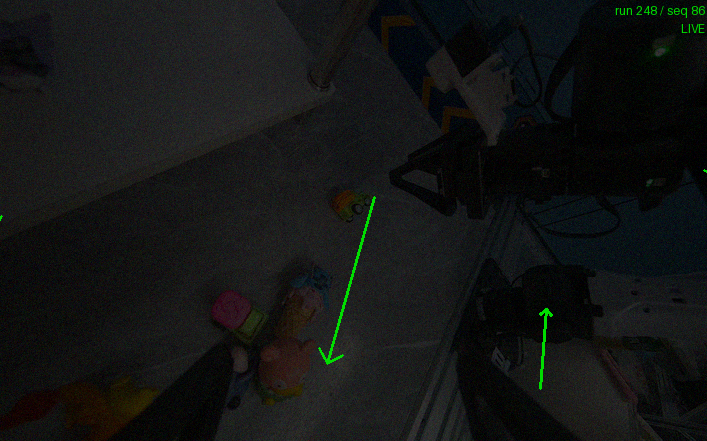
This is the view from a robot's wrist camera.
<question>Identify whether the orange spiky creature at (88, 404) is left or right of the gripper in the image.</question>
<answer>left</answer>
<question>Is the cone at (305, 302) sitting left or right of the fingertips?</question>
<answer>left</answer>
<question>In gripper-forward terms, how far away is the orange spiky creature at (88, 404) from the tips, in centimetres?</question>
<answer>~2.4 cm</answer>
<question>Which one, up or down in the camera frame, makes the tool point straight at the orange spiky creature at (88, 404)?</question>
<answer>down</answer>
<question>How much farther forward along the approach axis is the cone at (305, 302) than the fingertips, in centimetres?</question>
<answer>~11.9 cm</answer>
